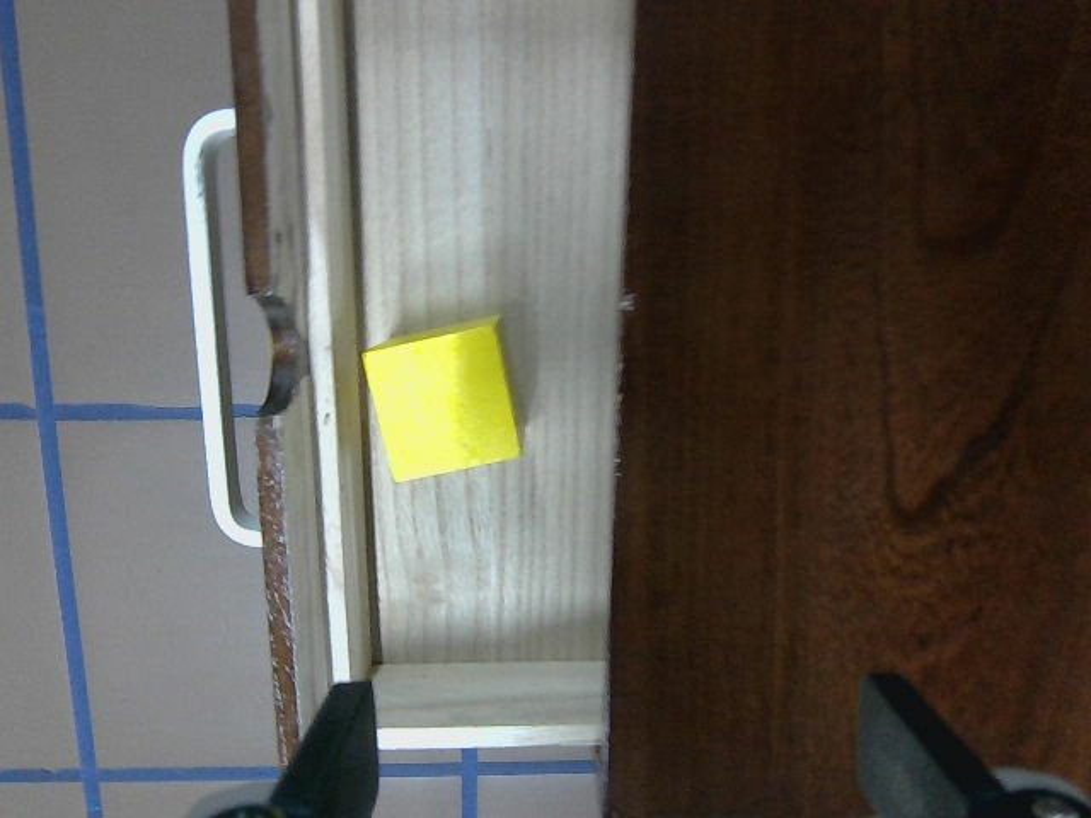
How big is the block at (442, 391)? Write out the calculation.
Real size: about 5.2 cm
Endpoints: (429, 332), (459, 468)
Size in pixels = sqrt((459 - 429)^2 + (468 - 332)^2) = 139 px
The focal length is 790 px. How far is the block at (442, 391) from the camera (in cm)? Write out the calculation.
Distance = focal length * real size / size in pixels = 790 * 5.2 / 139 = 29.6 cm
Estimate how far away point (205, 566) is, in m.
0.481
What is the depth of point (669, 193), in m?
0.241
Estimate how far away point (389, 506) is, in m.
0.348
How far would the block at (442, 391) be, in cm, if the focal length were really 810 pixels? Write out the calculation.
Distance = focal length * real size / size in pixels = 810 * 5.2 / 139 = 30.3 cm
